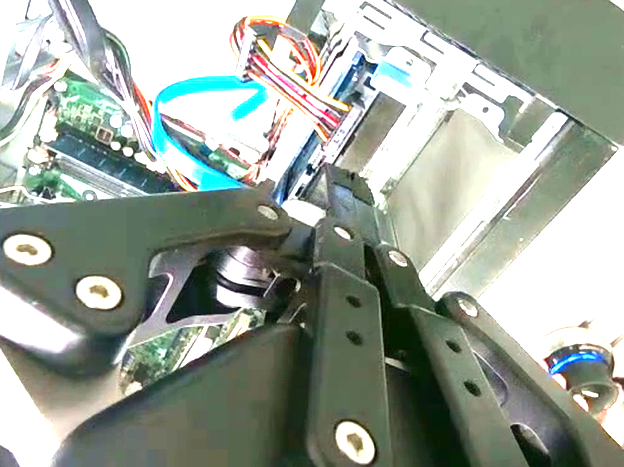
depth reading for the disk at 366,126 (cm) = 20.5
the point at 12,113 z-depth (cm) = 35.3
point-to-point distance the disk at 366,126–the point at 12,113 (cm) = 28.4
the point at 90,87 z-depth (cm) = 34.1
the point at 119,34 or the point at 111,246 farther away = point at 119,34
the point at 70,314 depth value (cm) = 6.5
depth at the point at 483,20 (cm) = 16.3
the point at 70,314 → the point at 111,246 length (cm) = 1.7
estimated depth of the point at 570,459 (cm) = 9.0
